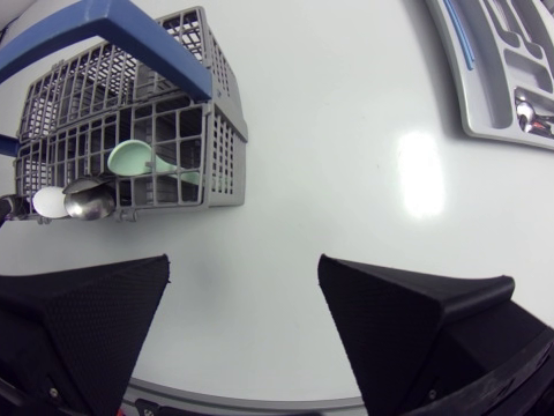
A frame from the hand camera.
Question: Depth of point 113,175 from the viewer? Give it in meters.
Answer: 0.145 m.

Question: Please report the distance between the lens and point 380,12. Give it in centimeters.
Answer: 24.5 cm.

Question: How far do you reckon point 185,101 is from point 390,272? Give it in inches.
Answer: 5.8 in.

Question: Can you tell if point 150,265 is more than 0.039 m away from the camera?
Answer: Yes.

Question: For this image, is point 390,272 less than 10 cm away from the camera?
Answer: Yes.

